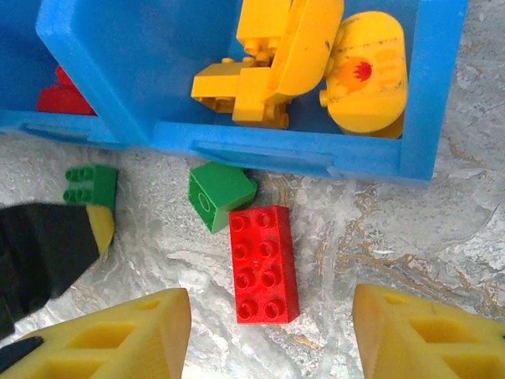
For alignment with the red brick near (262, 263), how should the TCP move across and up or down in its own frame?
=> 0.2 in left, then 1.9 in down
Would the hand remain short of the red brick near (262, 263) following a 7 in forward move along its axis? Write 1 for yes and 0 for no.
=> 0
